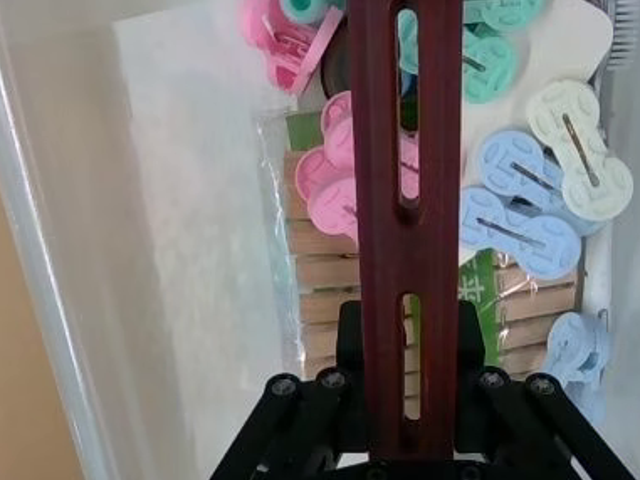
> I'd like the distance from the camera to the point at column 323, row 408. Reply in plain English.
The camera sees the point at column 323, row 408 at a depth of 14.6 centimeters.
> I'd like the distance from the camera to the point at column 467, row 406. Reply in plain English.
The camera sees the point at column 467, row 406 at a depth of 14.9 centimeters.
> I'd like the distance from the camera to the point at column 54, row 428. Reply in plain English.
The camera sees the point at column 54, row 428 at a depth of 46.4 centimeters.
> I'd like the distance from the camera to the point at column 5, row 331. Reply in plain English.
The camera sees the point at column 5, row 331 at a depth of 43.7 centimeters.
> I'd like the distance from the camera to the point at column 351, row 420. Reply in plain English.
The camera sees the point at column 351, row 420 at a depth of 15.0 centimeters.
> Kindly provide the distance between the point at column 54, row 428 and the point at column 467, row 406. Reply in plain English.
Going straight from the point at column 54, row 428 to the point at column 467, row 406 covers 39.4 centimeters.
